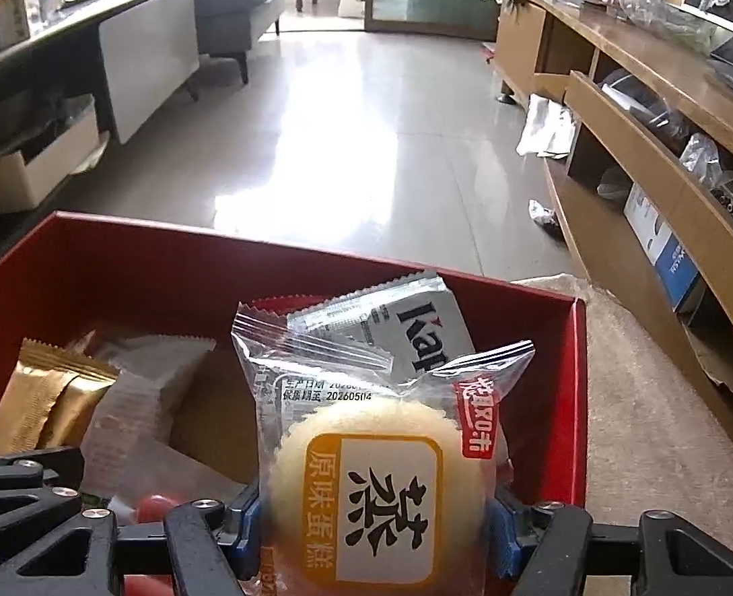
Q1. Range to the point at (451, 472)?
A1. 4.0 in

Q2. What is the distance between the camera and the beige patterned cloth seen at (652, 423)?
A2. 8.5 in

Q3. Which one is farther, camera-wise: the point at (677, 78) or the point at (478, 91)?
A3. the point at (478, 91)

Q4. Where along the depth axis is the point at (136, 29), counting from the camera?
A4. 34.0 in

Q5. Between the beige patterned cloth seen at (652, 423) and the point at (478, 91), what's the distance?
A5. 58.4 in

